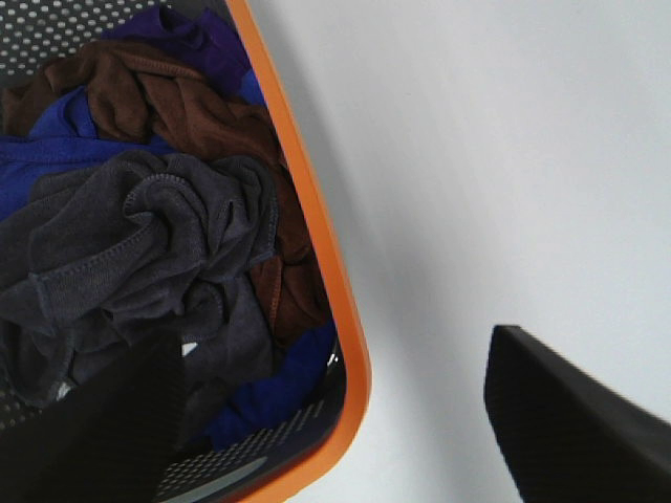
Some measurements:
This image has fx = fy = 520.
**Question:** How far off is the spot at column 165, row 170 from the spot at column 196, row 238?
[A] 110 mm
[B] 216 mm
[C] 56 mm
**Answer:** C

**Question:** How far off is the spot at column 236, row 230 from the spot at column 312, row 412?
[A] 190 mm
[B] 129 mm
**Answer:** B

**Question:** How far off is the spot at column 258, row 189 from the spot at column 240, row 439?
[A] 175 mm
[B] 273 mm
[C] 112 mm
[D] 72 mm
**Answer:** A

